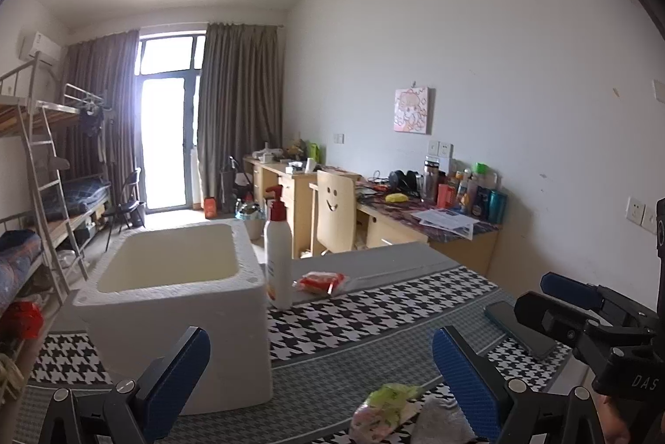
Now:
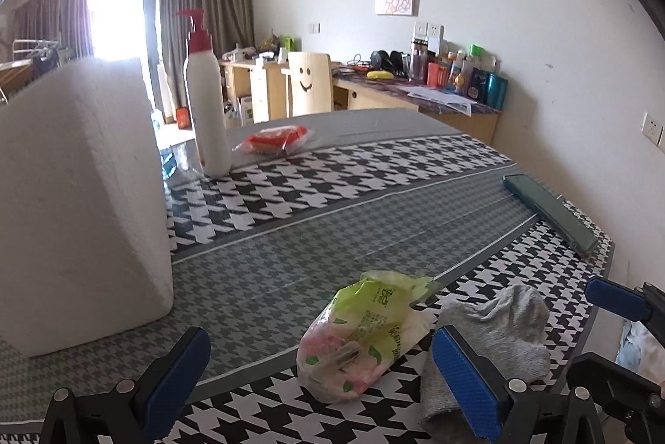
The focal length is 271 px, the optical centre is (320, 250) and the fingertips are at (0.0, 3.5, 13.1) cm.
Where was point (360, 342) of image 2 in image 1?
[381, 416]
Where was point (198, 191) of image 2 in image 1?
[271, 319]
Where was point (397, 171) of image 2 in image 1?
[406, 312]
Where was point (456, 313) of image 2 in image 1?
[433, 404]
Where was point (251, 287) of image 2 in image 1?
[319, 389]
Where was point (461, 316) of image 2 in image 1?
[436, 406]
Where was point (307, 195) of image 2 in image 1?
[347, 332]
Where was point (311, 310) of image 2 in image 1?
[353, 402]
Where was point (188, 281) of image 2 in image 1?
[278, 383]
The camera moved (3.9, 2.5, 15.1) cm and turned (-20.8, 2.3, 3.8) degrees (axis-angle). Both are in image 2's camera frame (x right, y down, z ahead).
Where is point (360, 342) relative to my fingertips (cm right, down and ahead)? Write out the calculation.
Same point in image 1: (381, 416)
Lens distortion: too large to triangulate
Depth by eye ≈ 12.4 cm
Right of the camera ≈ 1.9 cm
Down from the camera ≈ 4.4 cm
Offset = (right, down, depth) − fingertips = (1.9, 4.4, 12.4) − (0.0, 3.5, 13.1) = (1.9, 0.9, -0.7) cm
Between the fingers? yes
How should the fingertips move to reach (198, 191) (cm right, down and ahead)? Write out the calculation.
Same point in image 1: (271, 319)
Lens distortion: too large to triangulate
Depth by eye ≈ 26.4 cm
Right of the camera ≈ -13.1 cm
Down from the camera ≈ -6.3 cm
Offset = (right, down, depth) − fingertips = (-13.1, -6.3, 26.4) − (0.0, 3.5, 13.1) = (-13.1, -9.8, 13.3) cm
Between the fingers? no
